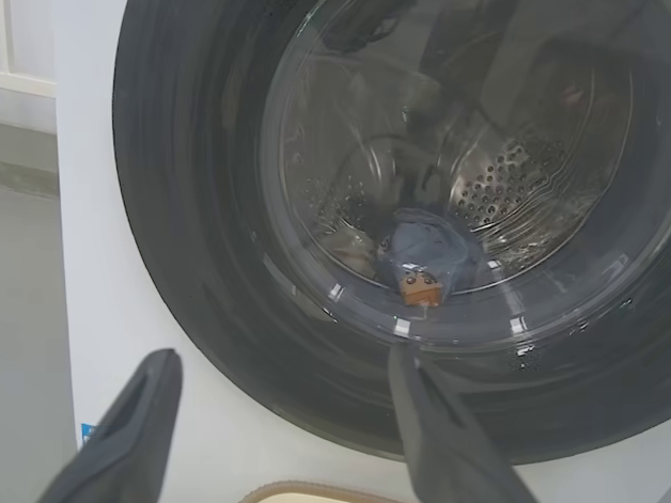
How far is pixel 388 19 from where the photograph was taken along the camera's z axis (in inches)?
13.85

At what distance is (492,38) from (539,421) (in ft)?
0.930

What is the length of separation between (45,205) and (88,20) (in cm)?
86.1

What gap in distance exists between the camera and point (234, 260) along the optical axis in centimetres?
38.6

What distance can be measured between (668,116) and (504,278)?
177 millimetres

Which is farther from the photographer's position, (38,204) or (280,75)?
(38,204)

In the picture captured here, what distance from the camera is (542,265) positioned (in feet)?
1.469

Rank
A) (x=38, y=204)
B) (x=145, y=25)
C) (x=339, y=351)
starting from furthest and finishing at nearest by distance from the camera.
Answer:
(x=38, y=204) → (x=339, y=351) → (x=145, y=25)

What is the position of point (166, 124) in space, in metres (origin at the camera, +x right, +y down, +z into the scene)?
(-0.108, -0.081, 0.328)

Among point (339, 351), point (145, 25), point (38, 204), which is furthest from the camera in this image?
point (38, 204)

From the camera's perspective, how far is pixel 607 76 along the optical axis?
1.198 ft

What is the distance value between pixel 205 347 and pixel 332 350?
0.101 m

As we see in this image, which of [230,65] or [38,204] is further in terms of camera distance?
[38,204]

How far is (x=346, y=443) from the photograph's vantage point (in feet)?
1.433

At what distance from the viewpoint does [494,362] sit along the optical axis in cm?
42.0

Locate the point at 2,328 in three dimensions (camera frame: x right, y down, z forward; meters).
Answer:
(-0.516, 0.120, 0.766)

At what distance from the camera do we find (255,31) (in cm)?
32.4

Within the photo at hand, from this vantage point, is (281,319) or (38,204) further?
(38,204)

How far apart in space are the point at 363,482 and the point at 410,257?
228 mm

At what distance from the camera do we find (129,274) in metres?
0.419

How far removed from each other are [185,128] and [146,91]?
33mm

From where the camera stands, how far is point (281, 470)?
51.6 cm

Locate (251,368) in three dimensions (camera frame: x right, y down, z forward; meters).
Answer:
(-0.067, 0.095, 0.411)
